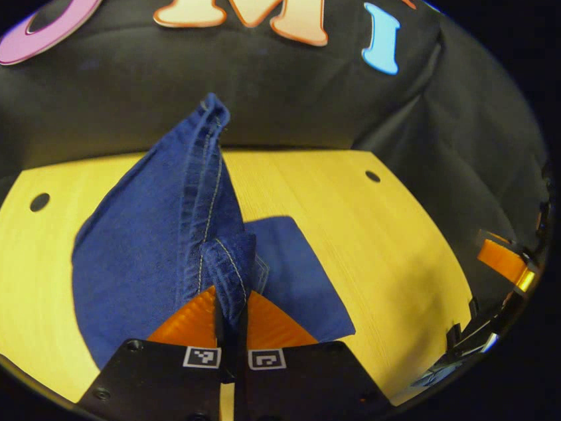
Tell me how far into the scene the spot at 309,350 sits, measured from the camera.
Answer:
Somewhere near 2.7 inches.
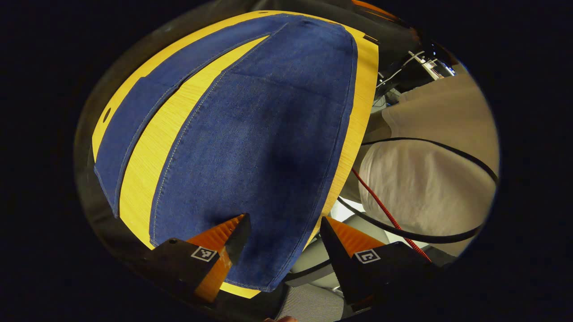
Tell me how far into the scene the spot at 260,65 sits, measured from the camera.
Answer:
Somewhere near 6.5 inches.
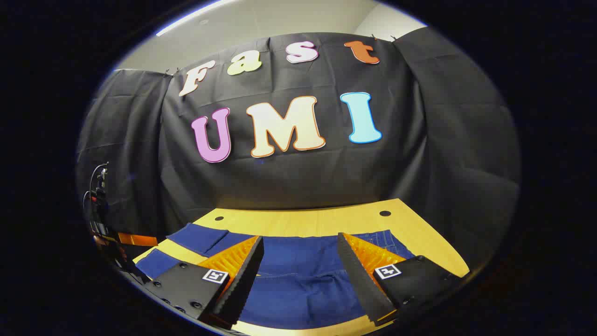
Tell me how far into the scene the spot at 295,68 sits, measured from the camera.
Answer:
Somewhere near 25.9 inches.
